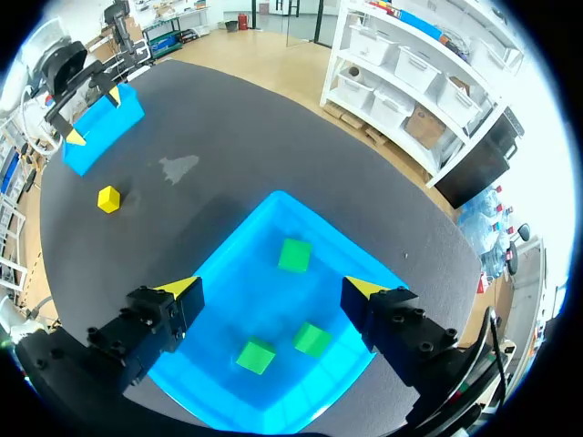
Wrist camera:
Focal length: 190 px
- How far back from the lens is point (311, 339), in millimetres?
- ~155 millimetres.
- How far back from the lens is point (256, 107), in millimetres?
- ~333 millimetres.
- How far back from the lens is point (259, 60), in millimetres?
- ~1730 millimetres.
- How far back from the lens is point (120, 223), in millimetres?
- ~231 millimetres.
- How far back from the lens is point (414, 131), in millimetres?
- ~1092 millimetres.
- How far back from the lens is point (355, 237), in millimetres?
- ~238 millimetres.
